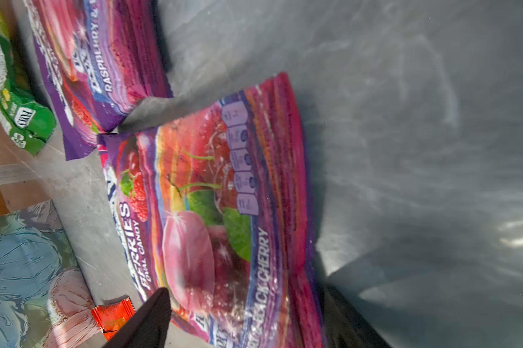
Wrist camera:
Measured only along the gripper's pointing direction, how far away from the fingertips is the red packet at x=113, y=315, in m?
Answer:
0.093
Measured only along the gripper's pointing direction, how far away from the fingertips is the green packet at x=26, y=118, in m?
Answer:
0.193
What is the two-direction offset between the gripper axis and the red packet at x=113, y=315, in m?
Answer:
left: 0.154, then down: 0.159
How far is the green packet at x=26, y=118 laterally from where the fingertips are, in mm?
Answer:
left: 257
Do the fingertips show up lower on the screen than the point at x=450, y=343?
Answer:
no
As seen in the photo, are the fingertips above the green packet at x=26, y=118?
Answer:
no
